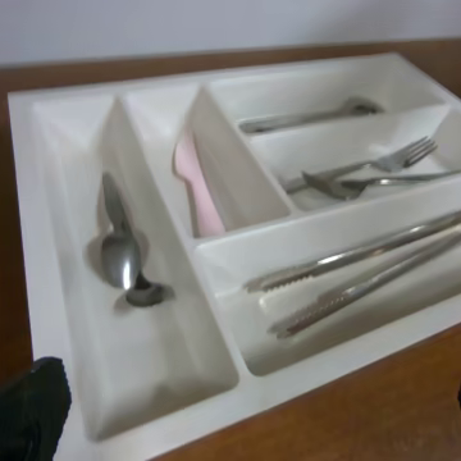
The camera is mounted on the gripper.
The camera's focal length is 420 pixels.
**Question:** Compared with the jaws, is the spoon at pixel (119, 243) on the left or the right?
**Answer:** Left

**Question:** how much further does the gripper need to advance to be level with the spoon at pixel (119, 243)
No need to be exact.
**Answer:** 19 centimetres

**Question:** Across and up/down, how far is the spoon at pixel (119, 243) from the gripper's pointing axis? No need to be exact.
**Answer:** Left: 11 centimetres, down: 7 centimetres

